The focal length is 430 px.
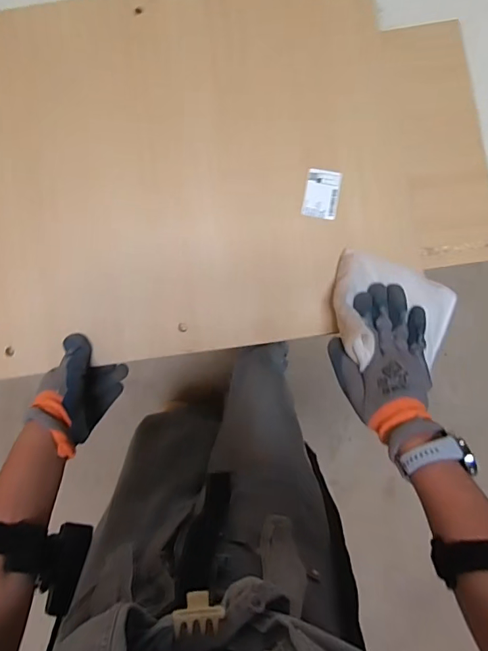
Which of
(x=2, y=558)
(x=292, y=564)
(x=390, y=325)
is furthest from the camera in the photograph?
(x=390, y=325)

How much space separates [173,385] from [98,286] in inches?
33.03

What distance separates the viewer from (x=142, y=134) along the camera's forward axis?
52.3cm

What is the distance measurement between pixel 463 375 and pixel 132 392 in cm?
148.9

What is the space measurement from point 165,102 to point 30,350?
1.185 ft

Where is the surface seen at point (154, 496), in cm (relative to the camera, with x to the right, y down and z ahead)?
(-12.3, 22.4, 60.2)

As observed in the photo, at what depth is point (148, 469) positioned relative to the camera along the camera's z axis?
0.682 metres

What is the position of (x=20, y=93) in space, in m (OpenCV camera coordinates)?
(-0.297, -0.308, 0.505)

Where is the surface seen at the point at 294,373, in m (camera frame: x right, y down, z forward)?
(0.149, 0.136, 1.379)

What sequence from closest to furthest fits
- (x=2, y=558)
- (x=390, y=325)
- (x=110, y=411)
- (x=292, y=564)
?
(x=2, y=558) → (x=292, y=564) → (x=390, y=325) → (x=110, y=411)

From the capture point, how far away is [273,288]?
53.7 cm

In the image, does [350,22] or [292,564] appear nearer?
[292,564]

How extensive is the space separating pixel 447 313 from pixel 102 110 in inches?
20.10

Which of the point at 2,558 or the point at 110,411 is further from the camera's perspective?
the point at 110,411

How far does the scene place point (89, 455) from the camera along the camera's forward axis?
48.41 inches

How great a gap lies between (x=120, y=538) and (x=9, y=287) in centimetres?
33.5

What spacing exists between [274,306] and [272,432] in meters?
0.255

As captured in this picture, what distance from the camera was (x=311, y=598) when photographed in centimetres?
48.3

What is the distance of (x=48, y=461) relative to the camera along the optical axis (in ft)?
1.407

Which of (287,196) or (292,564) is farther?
(287,196)

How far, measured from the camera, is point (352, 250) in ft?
1.765

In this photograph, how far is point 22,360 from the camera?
0.525m

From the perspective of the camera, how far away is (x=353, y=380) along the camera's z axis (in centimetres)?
50.5
